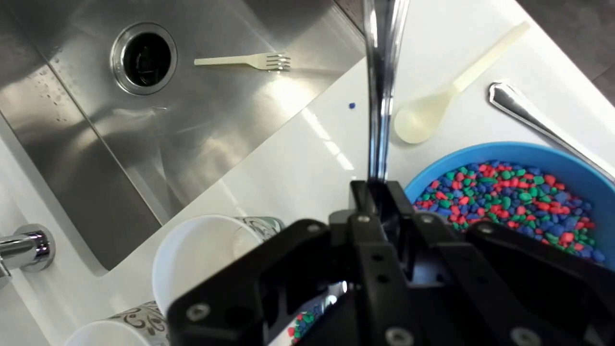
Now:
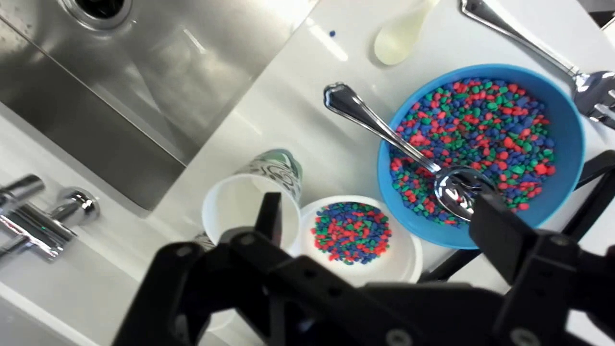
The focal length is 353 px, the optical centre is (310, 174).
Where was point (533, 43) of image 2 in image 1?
[568, 145]
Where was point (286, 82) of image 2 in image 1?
[295, 147]
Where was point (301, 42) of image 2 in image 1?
[319, 109]
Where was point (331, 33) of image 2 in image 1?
[351, 105]
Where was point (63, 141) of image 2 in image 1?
[58, 191]
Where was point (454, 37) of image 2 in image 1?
[480, 126]
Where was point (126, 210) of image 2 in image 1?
[83, 264]
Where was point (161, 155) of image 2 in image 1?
[150, 223]
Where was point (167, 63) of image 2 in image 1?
[187, 132]
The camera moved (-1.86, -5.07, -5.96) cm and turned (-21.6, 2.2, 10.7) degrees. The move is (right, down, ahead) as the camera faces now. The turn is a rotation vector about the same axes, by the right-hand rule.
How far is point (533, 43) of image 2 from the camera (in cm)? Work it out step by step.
In image 1: (568, 145)
Lens distortion: small
Corrected for the turn = (568, 145) rotated by (21.6, -2.2, -10.7) degrees = (557, -51)
Shift in y = -51 − 43 = -94 px
Pixels from centre = -51 − 174 = -225 px
Depth = (focal length × move down − pixels from centre × move ahead) ÷ shift = (353 × (-5.07) − (-225) × (-5.96)) ÷ (-94) = (-1789.71 − 1341) ÷ (-94) = -3130.71 ÷ (-94) = 33.3 cm
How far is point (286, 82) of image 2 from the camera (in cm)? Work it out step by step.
In image 1: (295, 147)
Lens distortion: small
Corrected for the turn = (295, 147) rotated by (21.6, -2.2, -10.7) degrees = (260, 8)
Shift in y = 8 − 82 = -74 px
Pixels from centre = 8 − 174 = -166 px
Depth = (focal length × move down − pixels from centre × move ahead) ÷ shift = (353 × (-5.07) − (-166) × (-5.96)) ÷ (-74) = (-1789.71 − 989.36) ÷ (-74) = -2779.07 ÷ (-74) = 37.6 cm
